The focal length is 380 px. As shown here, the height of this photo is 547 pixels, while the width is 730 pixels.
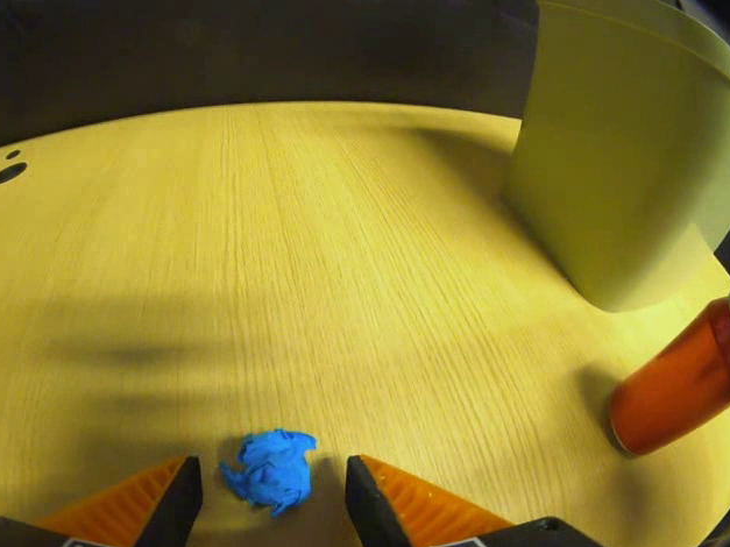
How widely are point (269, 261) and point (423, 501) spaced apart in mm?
188

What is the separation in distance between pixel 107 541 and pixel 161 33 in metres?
0.500

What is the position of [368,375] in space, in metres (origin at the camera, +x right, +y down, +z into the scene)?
(0.004, 0.061, 0.194)

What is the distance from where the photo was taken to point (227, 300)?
210 millimetres

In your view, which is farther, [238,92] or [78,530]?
[238,92]

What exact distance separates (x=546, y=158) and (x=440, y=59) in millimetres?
276

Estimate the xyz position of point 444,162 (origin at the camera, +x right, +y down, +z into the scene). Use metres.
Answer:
(0.095, -0.142, 0.404)

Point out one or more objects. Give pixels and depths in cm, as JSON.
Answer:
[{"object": "table", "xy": [245, 254], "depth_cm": 24.1}]

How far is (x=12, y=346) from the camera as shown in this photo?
147 mm

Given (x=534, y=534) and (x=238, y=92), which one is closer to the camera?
(x=534, y=534)

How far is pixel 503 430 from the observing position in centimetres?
18.4

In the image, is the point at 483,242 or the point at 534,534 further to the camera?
the point at 483,242

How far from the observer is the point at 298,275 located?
0.776 ft

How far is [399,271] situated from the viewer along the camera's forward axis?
0.844ft

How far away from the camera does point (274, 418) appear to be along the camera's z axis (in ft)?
0.539

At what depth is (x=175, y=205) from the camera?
269mm

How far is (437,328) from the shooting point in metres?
0.227
